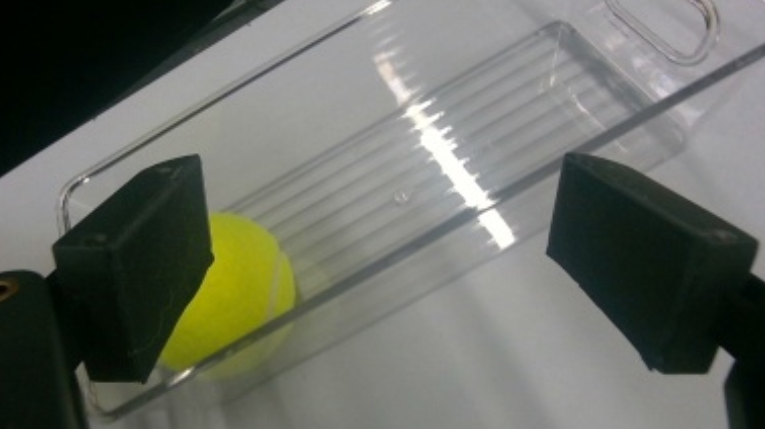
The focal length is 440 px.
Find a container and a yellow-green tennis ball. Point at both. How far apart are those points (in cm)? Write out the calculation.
Container: at (381, 146), depth ≈ 23.7 cm
Yellow-green tennis ball: at (247, 292), depth ≈ 16.5 cm
Difference across the image ≈ 8.3 cm
Depth difference = 23.7 - 16.5 = 7.2 cm
Distance = √(difference across the image² + depth difference²) = √(8.3² + 7.2²) = 11.0 cm
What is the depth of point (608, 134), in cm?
13.5
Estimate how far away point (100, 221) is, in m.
0.070
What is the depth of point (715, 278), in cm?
6.4
